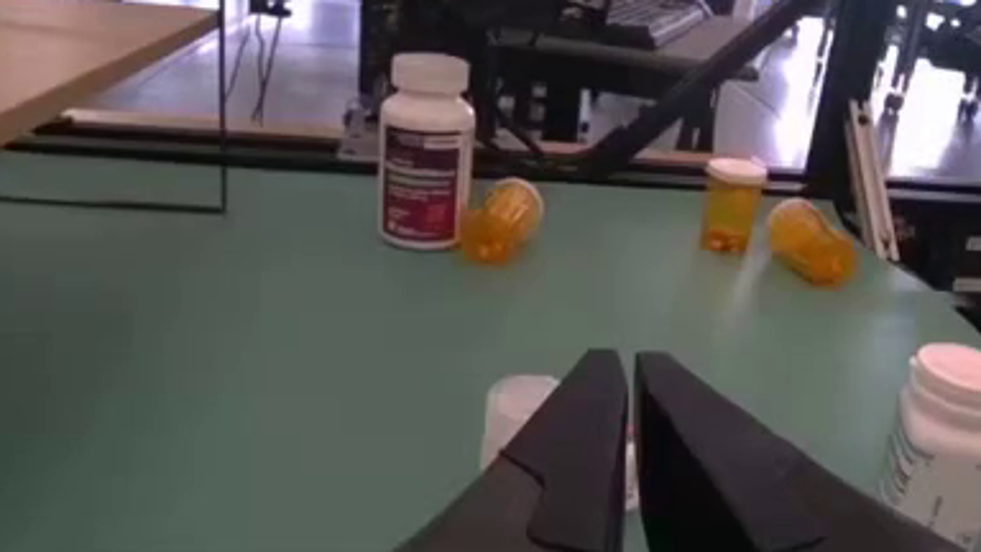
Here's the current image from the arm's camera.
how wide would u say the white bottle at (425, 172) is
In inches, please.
About 2.4 inches, judging by the image.

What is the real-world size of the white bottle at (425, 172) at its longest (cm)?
I'd put the white bottle at (425, 172) at 13.4 centimeters.

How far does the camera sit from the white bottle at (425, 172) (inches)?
Approximately 22.2 inches.

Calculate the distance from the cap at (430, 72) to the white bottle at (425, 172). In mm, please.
The distance is about 67 millimeters.

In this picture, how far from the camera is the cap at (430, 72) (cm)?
Its depth is about 54.9 centimeters.

